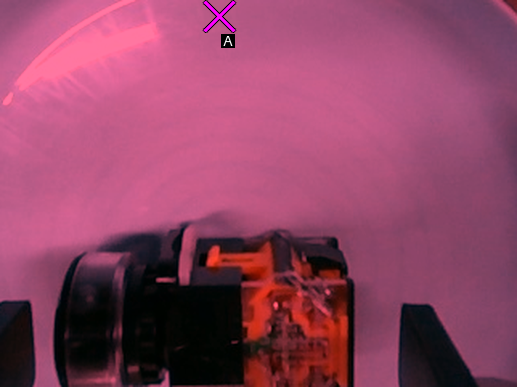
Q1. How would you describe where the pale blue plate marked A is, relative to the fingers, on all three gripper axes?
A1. 0.2 centimeters right, then 8.4 centimeters up, then 1.0 centimeters back

